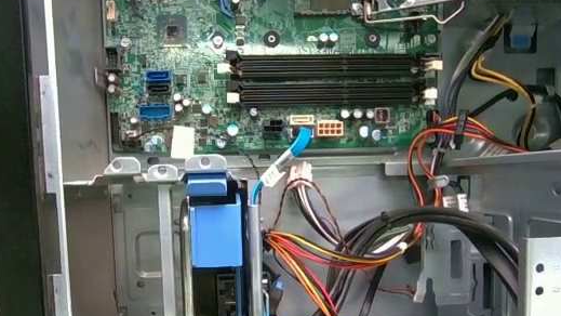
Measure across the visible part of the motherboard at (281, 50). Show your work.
Actual span ≈ 24.4 cm
Endpoints: (106, 50), (437, 50)
Span in the image = 437 - 106 = 331 px
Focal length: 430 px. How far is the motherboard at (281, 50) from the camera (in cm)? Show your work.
Depth = focal length * actual span / span in the image = 430 * 24.4 / 331 = 31.7 cm
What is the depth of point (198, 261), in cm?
18.2
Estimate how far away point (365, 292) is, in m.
0.34
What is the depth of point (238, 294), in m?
0.19
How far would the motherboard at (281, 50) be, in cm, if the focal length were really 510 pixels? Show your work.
Depth = focal length * actual span / span in the image = 510 * 24.4 / 331 = 37.6 cm
